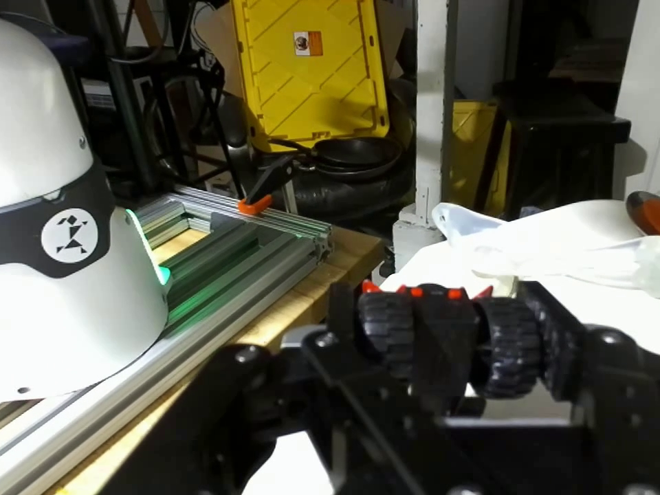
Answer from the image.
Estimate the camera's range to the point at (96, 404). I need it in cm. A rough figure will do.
37 centimeters

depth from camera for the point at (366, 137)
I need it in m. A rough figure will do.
1.85 meters

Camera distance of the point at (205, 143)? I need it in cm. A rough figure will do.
248 centimeters

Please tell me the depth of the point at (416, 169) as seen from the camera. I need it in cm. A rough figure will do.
183 centimeters

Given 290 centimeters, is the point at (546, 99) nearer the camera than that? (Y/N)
Y

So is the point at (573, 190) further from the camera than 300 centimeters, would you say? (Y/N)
N

